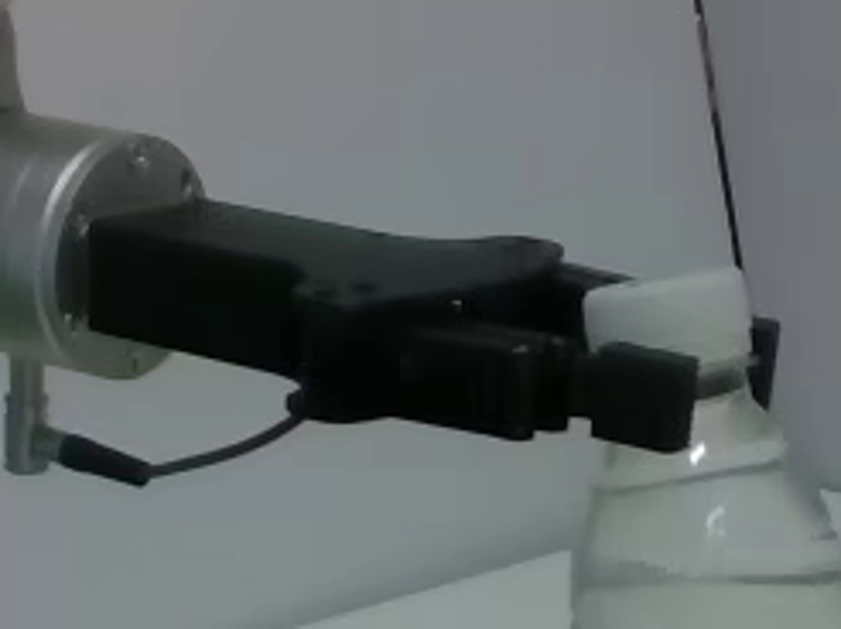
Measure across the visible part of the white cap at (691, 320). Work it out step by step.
Actual size ≈ 3.0 cm
Edges: (590, 336), (749, 311)
Apparent size = sqrt((749 - 590)^2 + (336 - 311)^2) = 161 px
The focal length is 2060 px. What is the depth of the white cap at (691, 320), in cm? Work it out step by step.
Depth = focal length * actual size / apparent size = 2060 * 3.0 / 161 = 38.4 cm
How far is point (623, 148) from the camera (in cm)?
97.4
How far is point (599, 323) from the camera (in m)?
0.399
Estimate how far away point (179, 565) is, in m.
0.925
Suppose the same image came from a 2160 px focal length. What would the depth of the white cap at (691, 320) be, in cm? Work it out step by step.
Depth = focal length * actual size / apparent size = 2160 * 3.0 / 161 = 40.2 cm
